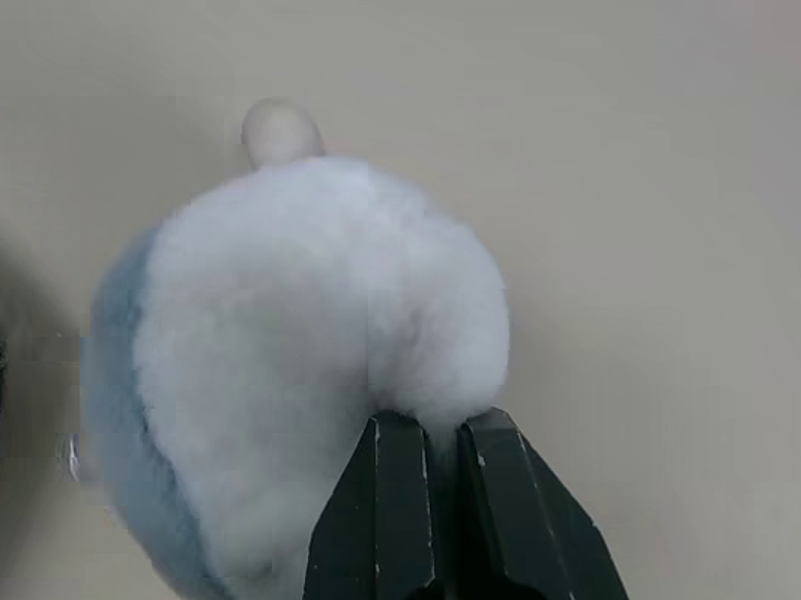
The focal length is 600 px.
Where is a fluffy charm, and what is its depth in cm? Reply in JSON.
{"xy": [310, 300], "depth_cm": 8.8}
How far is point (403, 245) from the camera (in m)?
0.092
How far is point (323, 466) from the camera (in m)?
0.089
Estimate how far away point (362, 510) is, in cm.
6.8
